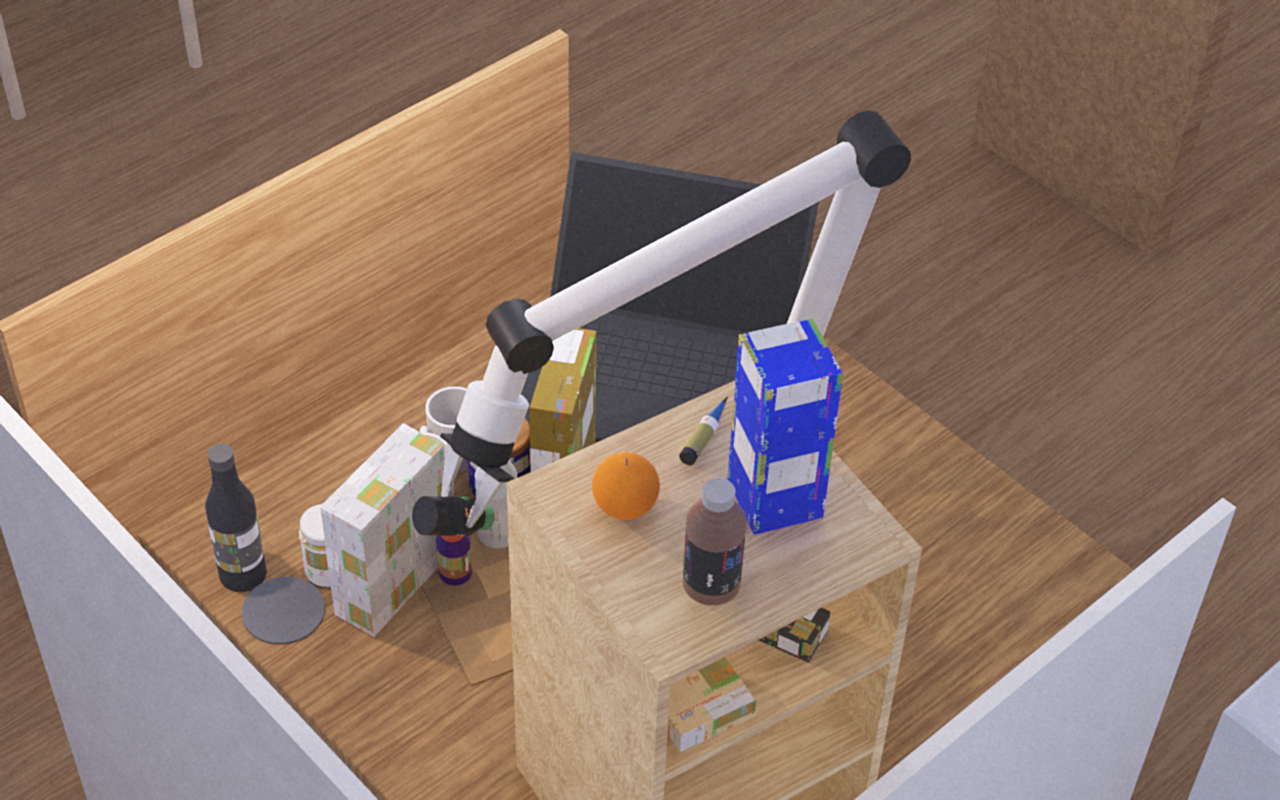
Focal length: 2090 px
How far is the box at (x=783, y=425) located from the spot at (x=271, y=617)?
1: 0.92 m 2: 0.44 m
1
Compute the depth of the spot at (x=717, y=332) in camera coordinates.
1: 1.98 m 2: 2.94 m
2
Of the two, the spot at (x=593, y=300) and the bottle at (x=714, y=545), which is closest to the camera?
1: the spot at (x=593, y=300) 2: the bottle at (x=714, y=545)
2
